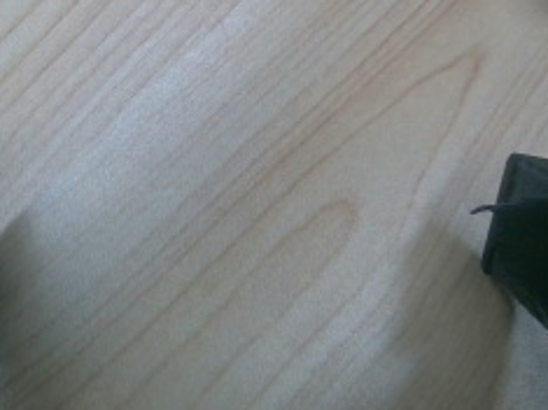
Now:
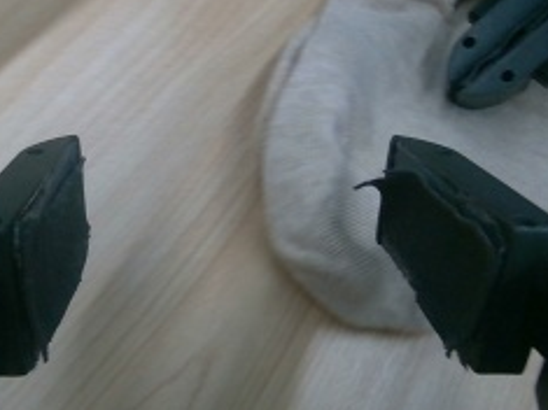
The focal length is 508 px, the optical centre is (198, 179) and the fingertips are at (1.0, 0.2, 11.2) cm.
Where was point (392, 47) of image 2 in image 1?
out of view
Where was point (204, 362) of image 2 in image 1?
[475, 59]
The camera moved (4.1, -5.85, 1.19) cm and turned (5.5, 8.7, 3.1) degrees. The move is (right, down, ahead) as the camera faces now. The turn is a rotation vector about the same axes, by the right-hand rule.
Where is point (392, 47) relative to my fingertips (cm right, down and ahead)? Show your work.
Match in image 1: out of view, so can't triangulate
Estimated depth: about 15.1 cm
Right of the camera = (x - centre x) * depth / focal length = (392 - 198) * 15.1 / 508 = 5.8 cm
Down from the camera = (y - centre y) * depth / focal length = (47 - 179) * 15.1 / 508 = -3.9 cm
From the fingertips = (right, down, depth) - fingertips = (5.8, -3.9, 15.1) - (1.0, 0.2, 11.2) = (4.8, -4.1, 3.9) cm
If I closed now, would that point be between the fingertips? no
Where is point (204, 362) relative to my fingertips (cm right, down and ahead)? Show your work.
Match in image 1: (475, 59)
Lens distortion: small
With the camera's turn undone = (475, 59) rotated by (-5.5, -8.7, -3.1) degrees = (373, 104)
Shift in y = 104 - 362 = -258 px
Pixels from centre = 104 - 179 = -75 px
Depth = (focal length * move down - pixels from centre * move ahead) / shift = (508 * (-5.85) - (-75) * 1.19) / (-258) = (-2971.8 - (-89.25)) / (-258) = -2882.55 / (-258) = 11.2 cm
Right of the camera = (x - centre x) * depth / focal length = (204 - 198) * 11.2 / 508 = 0.1 cm
Down from the camera = (y - centre y) * depth / focal length = (362 - 179) * 11.2 / 508 = 4.0 cm
From the fingertips = (right, down, depth) - fingertips = (0.1, 4.0, 11.2) - (1.0, 0.2, 11.2) = (-0.9, 3.8, 0.0) cm
If I closed now, would that point be between the fingertips? no
